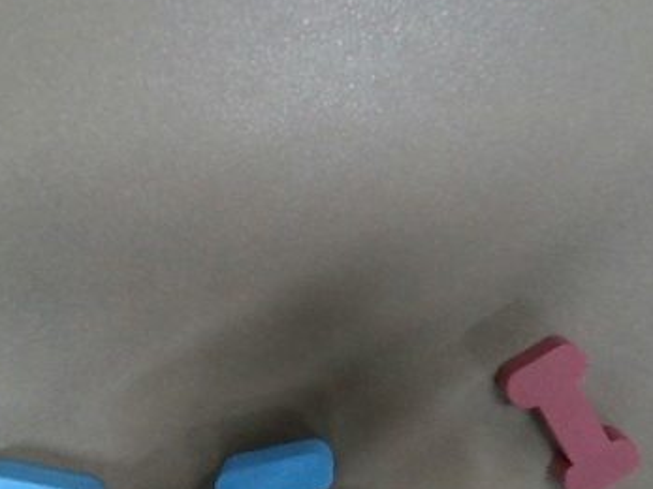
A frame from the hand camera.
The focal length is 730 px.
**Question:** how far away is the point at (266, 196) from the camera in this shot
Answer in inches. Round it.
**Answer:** Approx. 6 inches

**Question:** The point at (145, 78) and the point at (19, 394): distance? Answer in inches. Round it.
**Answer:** Approx. 3 inches

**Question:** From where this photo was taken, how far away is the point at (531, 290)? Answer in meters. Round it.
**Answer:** Approx. 0.15 meters

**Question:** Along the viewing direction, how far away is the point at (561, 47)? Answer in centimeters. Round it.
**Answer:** Approx. 14 centimeters

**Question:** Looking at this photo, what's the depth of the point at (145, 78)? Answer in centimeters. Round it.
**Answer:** Approx. 14 centimeters

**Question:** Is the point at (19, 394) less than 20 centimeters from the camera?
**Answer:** Yes

